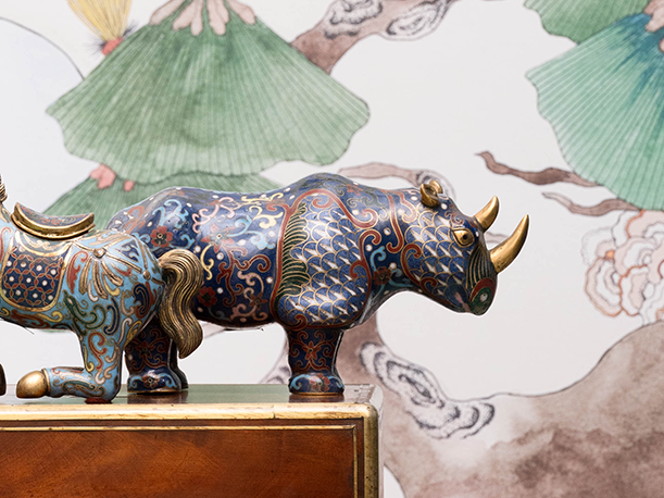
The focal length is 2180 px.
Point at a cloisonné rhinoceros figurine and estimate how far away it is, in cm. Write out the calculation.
Position in the image: (312, 264)
Endpoints: (109, 227), (526, 234)
Span in pixels = √((526 − 109)² + (234 − 227)²) = 417 px
Real span ≈ 17.9 cm
Depth = focal length × real span / span in pixels = 2180 × 17.9 / 417 = 93.6 cm
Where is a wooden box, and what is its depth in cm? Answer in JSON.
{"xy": [111, 497], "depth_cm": 88.2}
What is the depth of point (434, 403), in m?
1.321
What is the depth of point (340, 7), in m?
1.304
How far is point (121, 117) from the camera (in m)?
1.309
